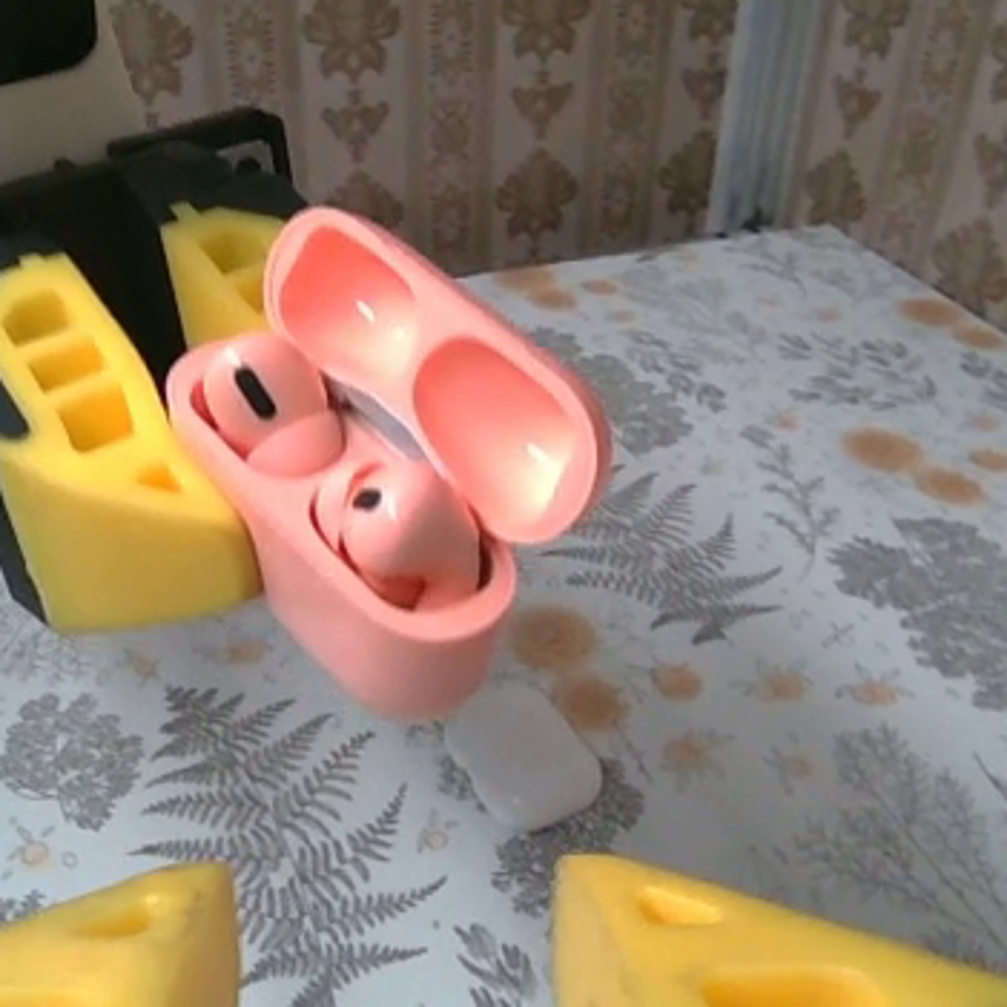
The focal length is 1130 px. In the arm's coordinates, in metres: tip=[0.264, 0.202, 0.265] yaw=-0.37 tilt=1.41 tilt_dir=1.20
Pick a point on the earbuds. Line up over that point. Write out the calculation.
Earbuds: at (391, 526)
Where the gripper would land: below the image
Gap right in the image: about 0.001 m
Gap up in the image: about 0.048 m
Image right, in the arm's axes = (cos(yaw), sin(yaw)) = (cos(-0.37), sin(-0.37)) = (0.932, -0.362)
Image up, in the arm's axes = (-sin(yaw), cos(yaw)) = (0.362, 0.932)
Move = gap right * image right + gap up * image up = 0.001 * (0.932, -0.362) + 0.048 * (0.362, 0.932) = (0.018, 0.044) m
Goal = tip + move = (0.264, 0.202) + (0.018, 0.044) = (0.282, 0.246) m
Length of the move = sqrt(0.018^2 + 0.044^2) = 0.048 m
Already lined up (within 0.02 m)? 0.048 >= 0.02, so no
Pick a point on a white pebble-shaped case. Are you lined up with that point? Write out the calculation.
White pebble-shaped case: at (520, 758)
Where the gripper would land: below the image
Gap right in the image: about 0.051 m
Gap up in the image: about 0.223 m
Image right, in the arm's axes = (cos(yaw), sin(yaw)) = (cos(-0.37), sin(-0.37)) = (0.932, -0.362)
Image up, in the arm's axes = (-sin(yaw), cos(yaw)) = (0.362, 0.932)
Move = gap right * image right + gap up * image up = 0.051 * (0.932, -0.362) + 0.223 * (0.362, 0.932) = (0.128, 0.189) m
Goal = tip + move = (0.264, 0.202) + (0.128, 0.189) = (0.392, 0.391) m
Length of the move = sqrt(0.128^2 + 0.189^2) = 0.228 m
Lined up (within 0.02 m)? 0.228 >= 0.02, so no
